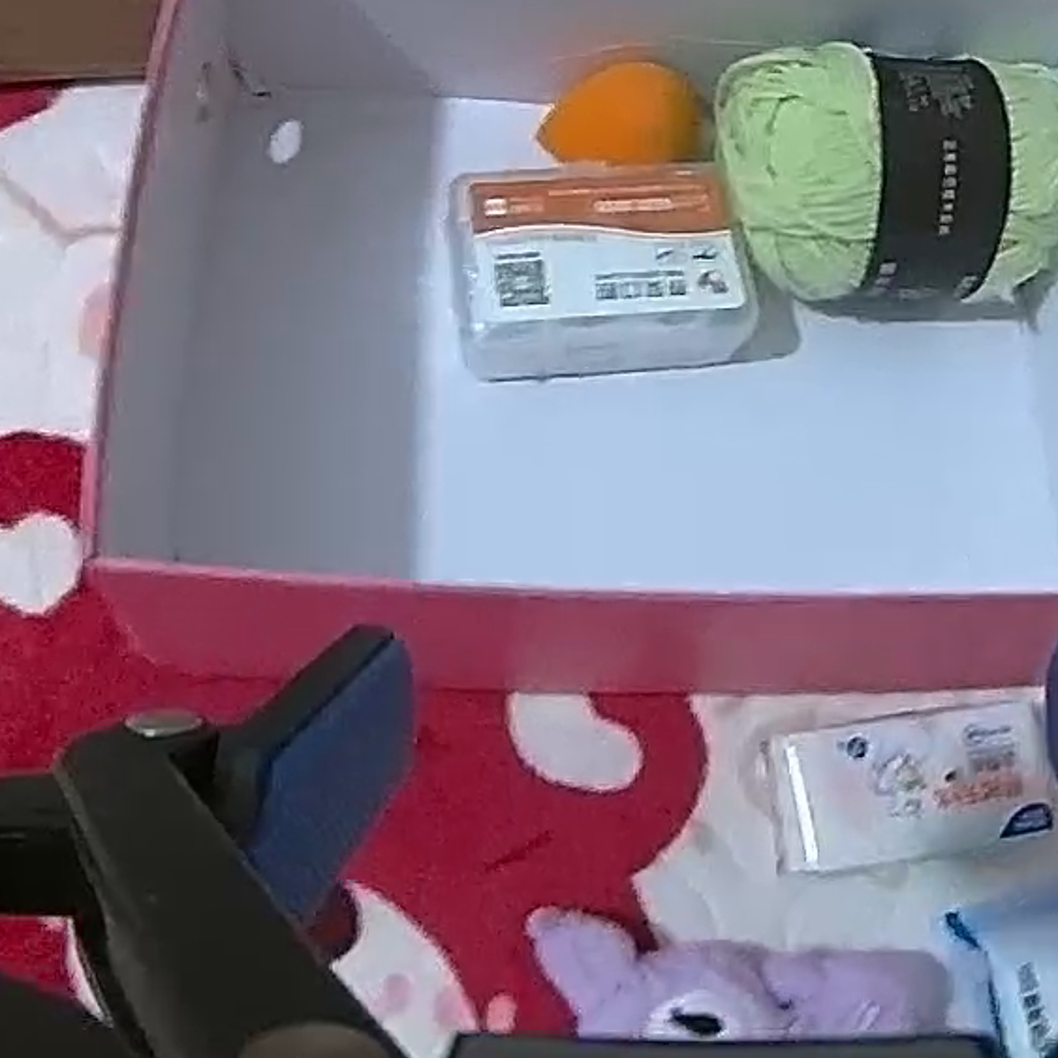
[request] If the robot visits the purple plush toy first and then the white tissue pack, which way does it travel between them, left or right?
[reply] Right.
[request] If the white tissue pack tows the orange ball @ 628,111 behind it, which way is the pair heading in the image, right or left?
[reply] Right.
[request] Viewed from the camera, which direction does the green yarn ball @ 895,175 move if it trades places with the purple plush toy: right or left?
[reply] Left.
